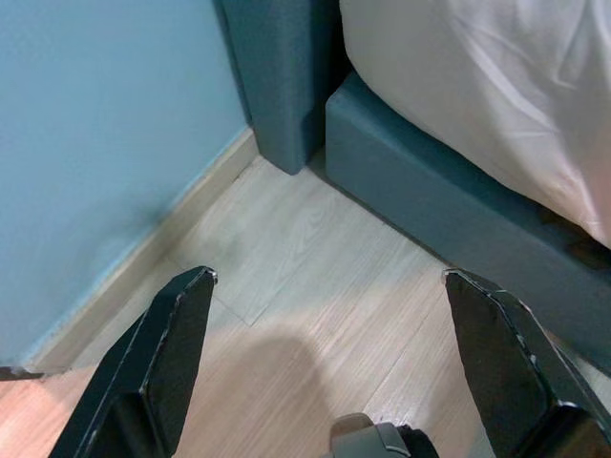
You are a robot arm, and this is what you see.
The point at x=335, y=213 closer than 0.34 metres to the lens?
No.

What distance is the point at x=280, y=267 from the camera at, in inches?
24.9 inches.

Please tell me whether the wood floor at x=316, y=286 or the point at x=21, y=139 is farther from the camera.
The wood floor at x=316, y=286.

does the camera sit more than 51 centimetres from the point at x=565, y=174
No.

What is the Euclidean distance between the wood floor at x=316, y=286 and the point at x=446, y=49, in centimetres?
40.8 centimetres.

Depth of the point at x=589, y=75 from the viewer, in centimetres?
23.9 centimetres.

